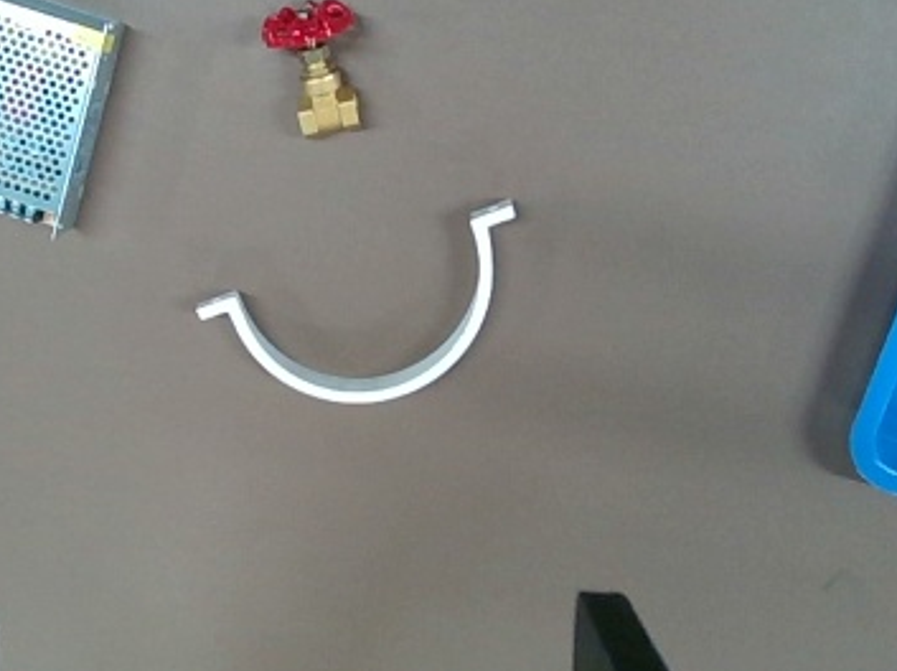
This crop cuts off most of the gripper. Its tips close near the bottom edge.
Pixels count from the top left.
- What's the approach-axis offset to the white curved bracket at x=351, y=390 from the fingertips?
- 44.0 centimetres
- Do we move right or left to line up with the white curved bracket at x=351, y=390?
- Right
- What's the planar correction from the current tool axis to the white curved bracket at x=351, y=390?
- Right: 1.3 centimetres; down: 4.9 centimetres
